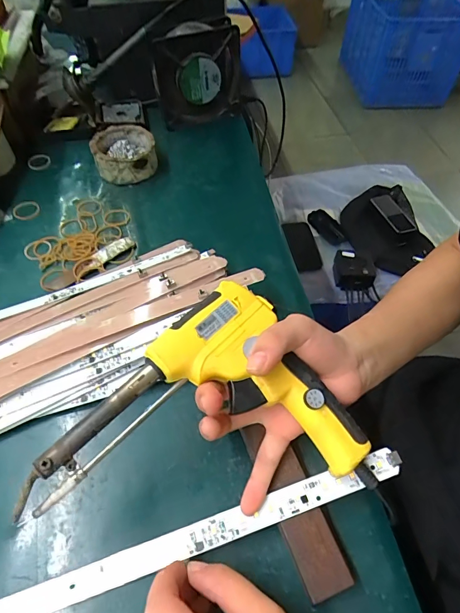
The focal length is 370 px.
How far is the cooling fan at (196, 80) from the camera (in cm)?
53.1
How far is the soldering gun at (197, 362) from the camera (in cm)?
24.7
